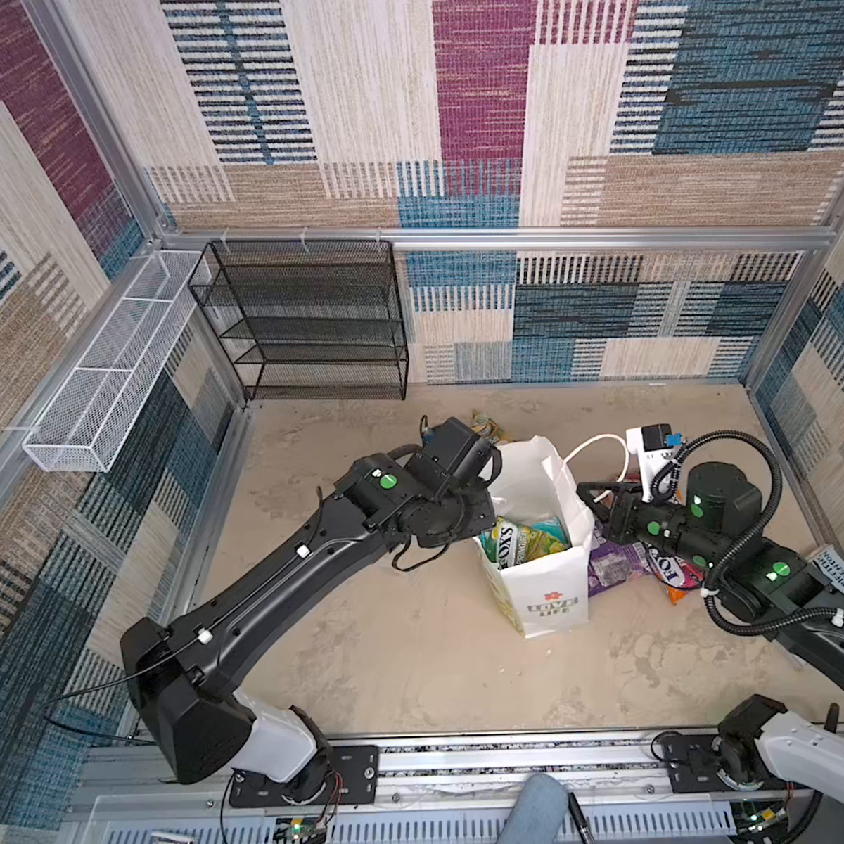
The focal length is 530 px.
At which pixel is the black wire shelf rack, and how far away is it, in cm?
(311, 318), 113.5 cm
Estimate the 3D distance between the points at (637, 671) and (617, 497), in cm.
35.1
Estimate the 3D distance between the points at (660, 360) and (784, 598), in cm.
82.9
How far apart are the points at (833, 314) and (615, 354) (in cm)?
42.3
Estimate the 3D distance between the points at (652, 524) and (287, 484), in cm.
73.3
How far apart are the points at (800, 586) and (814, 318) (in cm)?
73.5
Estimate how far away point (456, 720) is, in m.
0.794
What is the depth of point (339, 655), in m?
0.856
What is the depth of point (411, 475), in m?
0.509
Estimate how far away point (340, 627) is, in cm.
88.0
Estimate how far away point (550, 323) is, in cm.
116.7
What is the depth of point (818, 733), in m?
0.603
